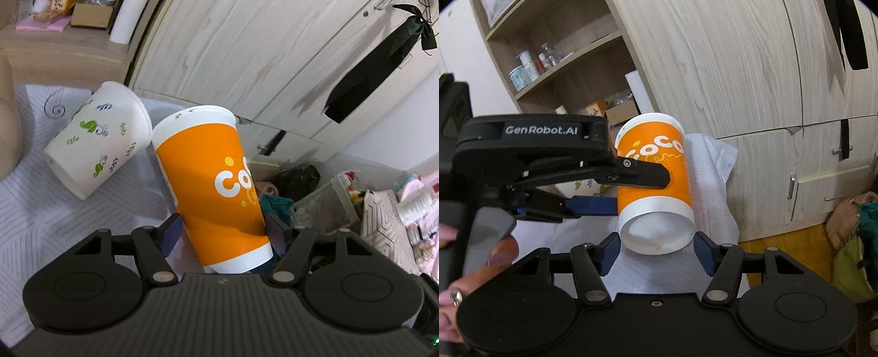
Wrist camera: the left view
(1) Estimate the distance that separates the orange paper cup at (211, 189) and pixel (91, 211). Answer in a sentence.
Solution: It's about 10.1 cm.
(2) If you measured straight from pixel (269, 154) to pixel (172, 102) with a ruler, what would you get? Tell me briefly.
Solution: Close to 47.8 cm.
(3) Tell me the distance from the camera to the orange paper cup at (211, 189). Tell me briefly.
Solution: Estimated at 14.3 cm.
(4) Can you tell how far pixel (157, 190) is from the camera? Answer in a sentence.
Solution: Pixel (157, 190) sits about 18.8 cm away.
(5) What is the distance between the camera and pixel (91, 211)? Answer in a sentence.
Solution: That's 14.1 cm.
